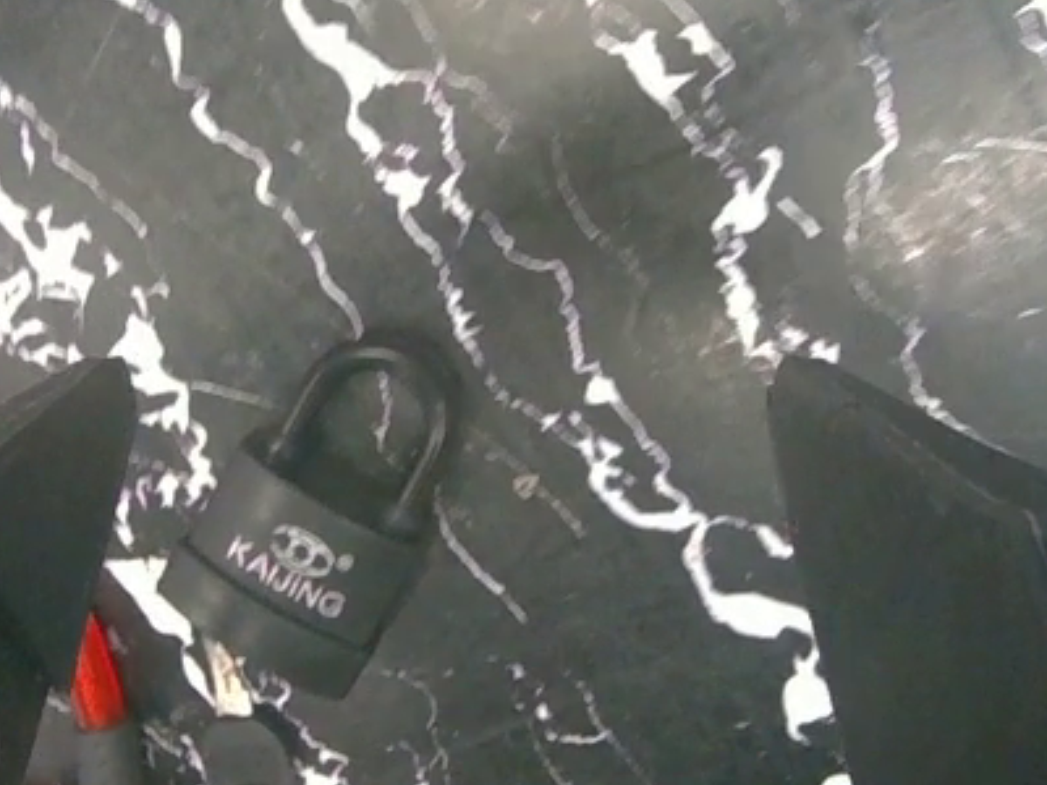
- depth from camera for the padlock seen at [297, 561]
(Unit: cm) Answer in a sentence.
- The camera sees the padlock seen at [297, 561] at a depth of 27.7 cm.
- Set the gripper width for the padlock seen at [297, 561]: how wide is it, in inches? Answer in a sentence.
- The padlock seen at [297, 561] is roughly 2.1 in across.
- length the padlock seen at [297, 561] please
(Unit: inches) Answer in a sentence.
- The length of the padlock seen at [297, 561] is about 3.5 in.
